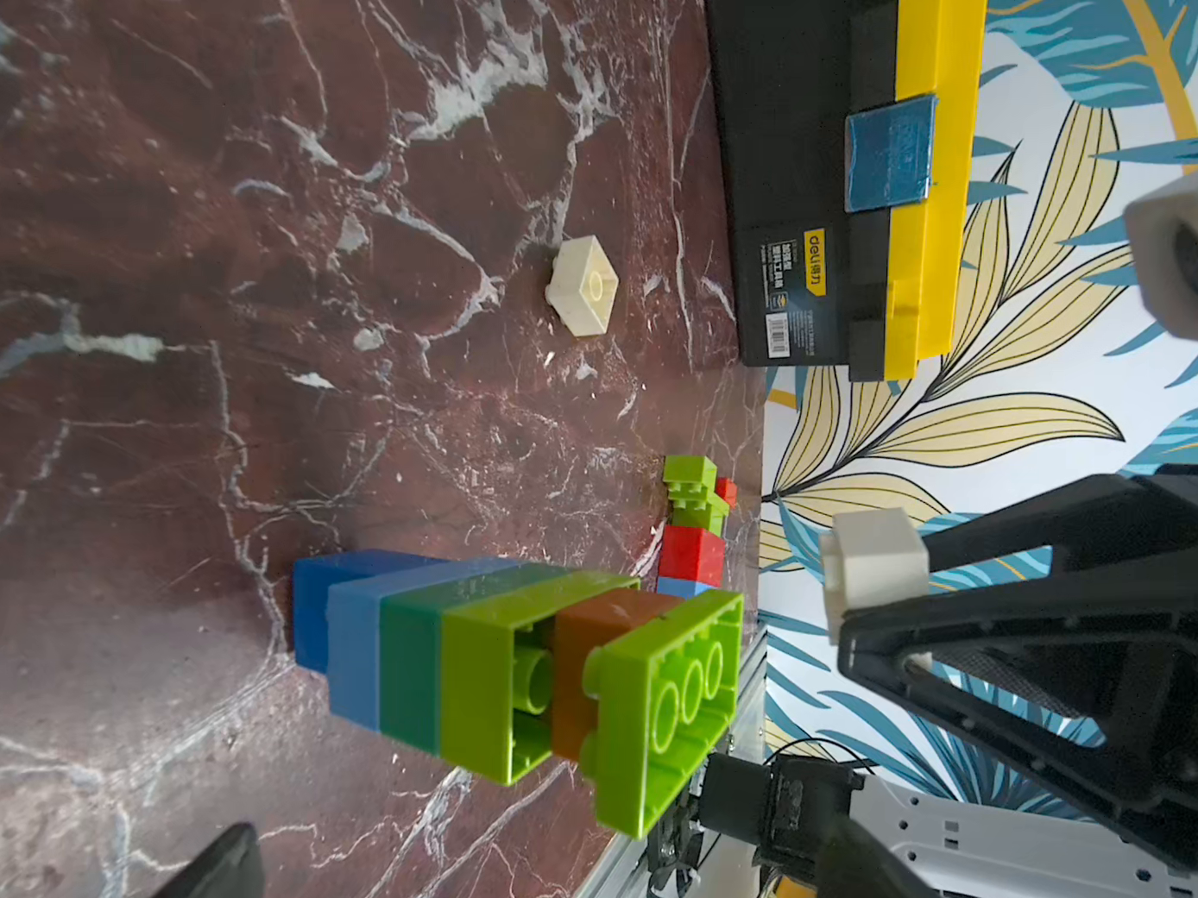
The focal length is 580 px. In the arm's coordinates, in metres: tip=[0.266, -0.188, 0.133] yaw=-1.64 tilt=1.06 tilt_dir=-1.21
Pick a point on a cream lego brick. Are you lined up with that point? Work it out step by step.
Cream lego brick: pixel (876, 570)
Spot straight below the gripper: (169, 693)
Gap right in the picture ≈ 0.091 m
Gap up in the picture ≈ 0.031 m
Picture right, in the arm's axes = (cos(yaw), sin(yaw)) = (cos(-1.64), sin(-1.64)) = (-0.069, -0.998)
Picture up, in the arm's axes = (-sin(yaw), cos(yaw)) = (0.998, -0.069)
Move = gap right × picture right + gap up × picture up = 0.091 × (-0.069, -0.998) + 0.031 × (0.998, -0.069) = (0.025, -0.093) m
Goal = tip + move = (0.266, -0.188) + (0.025, -0.093) = (0.291, -0.281) m
Length of the move = √(0.025² + (-0.093)²) = 0.096 m
Lined up (within 0.02 m)? 0.096 ≥ 0.02, so no
